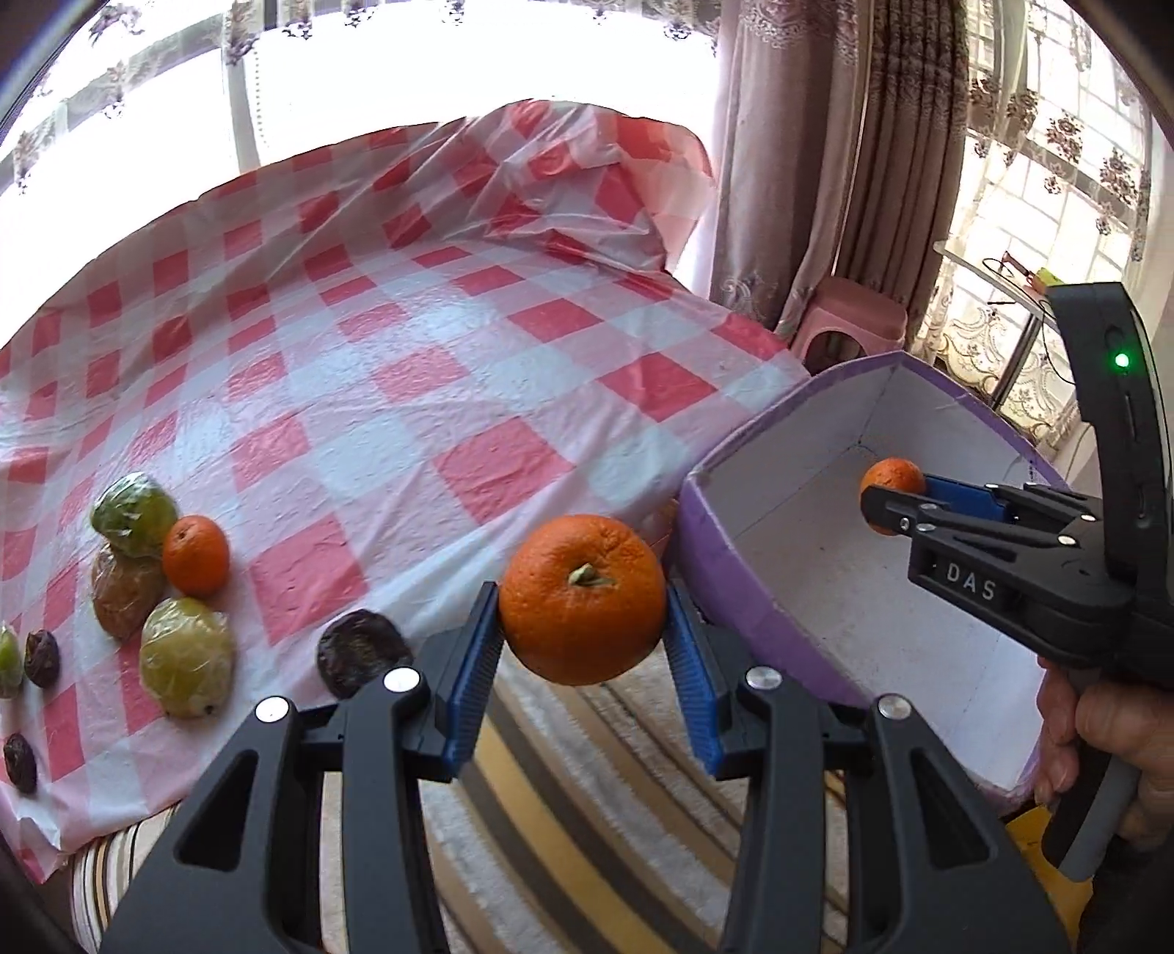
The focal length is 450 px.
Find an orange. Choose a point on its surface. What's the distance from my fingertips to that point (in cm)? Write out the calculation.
Where the fingertips would meet: at (584, 600), depth ≈ 13.1 cm
Orange: at (584, 596), depth ≈ 9.8 cm
Ahead = object depth − fingertip depth = 9.8 − 13.1 = -3.3 cm
Right of the fingertips ≈ 0.0 cm
Down from the fingertips ≈ -1.0 cm
Straight-line distance = √(ahead² + right² + down²) = √((-3.3)² + 0.0² + (-1.0)²) = 3.4 cm
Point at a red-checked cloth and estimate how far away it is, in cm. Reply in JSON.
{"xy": [412, 382], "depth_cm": 27.5}
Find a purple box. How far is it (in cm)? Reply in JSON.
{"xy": [705, 580], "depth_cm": 20.8}
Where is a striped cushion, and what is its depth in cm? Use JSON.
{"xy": [573, 808], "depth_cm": 10.7}
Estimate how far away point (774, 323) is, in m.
1.111
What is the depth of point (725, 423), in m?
0.249
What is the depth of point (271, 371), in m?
0.296
